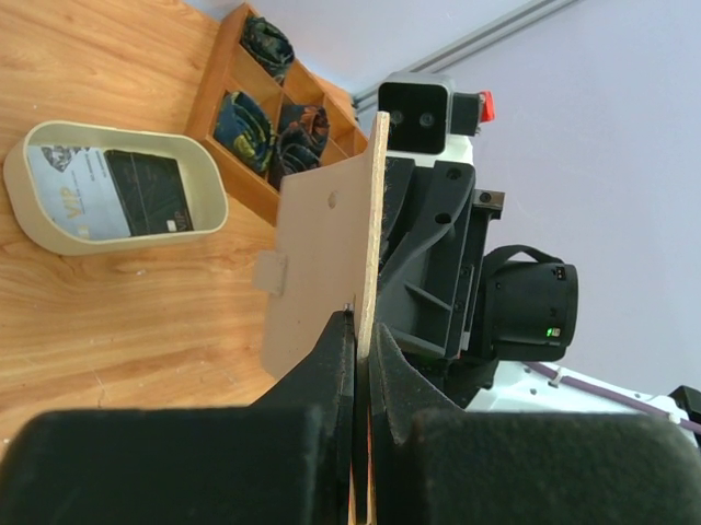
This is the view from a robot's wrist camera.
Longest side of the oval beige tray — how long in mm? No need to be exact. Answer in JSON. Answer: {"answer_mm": 192}
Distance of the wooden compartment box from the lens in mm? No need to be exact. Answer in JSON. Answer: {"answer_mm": 582}
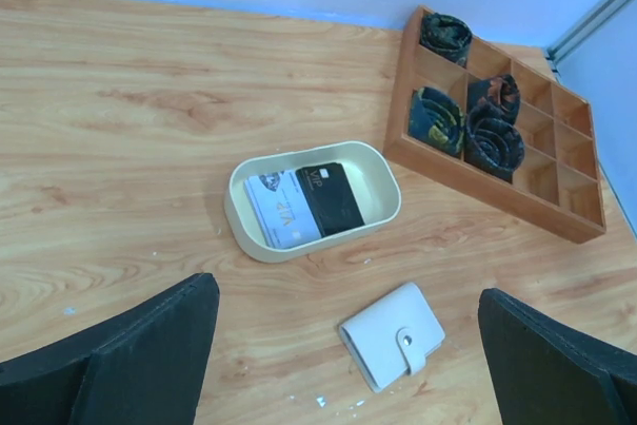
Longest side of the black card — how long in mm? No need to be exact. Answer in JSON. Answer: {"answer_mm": 81}
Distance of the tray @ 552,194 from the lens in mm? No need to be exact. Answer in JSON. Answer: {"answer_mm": 663}
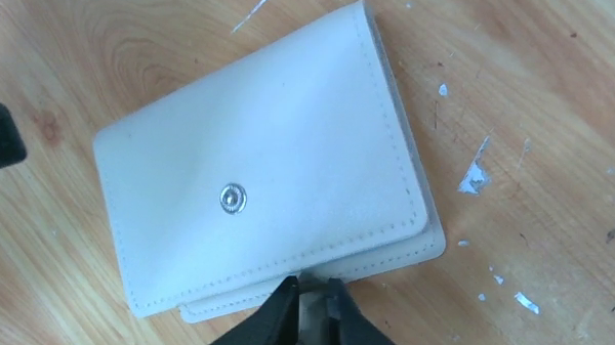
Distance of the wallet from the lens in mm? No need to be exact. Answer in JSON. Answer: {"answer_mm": 127}
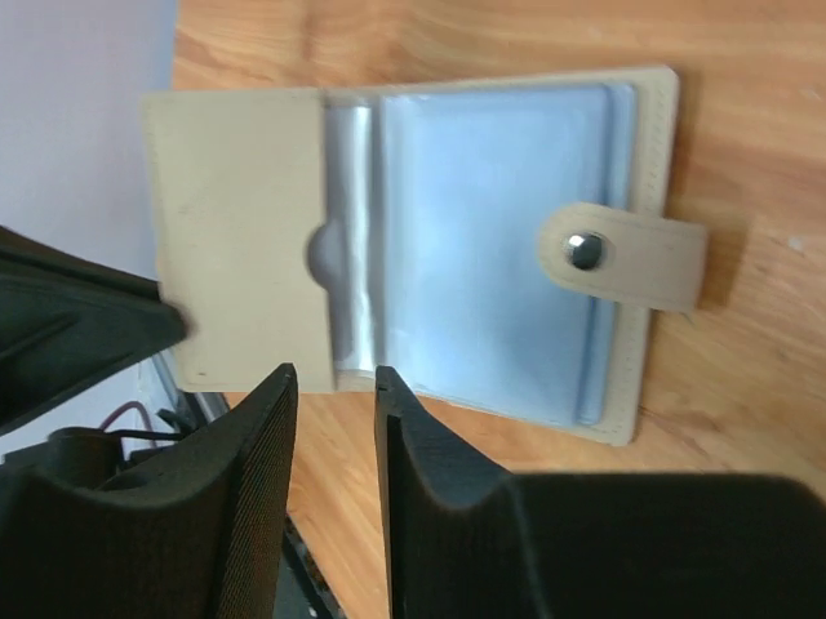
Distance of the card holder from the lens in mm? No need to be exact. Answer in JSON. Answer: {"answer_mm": 181}
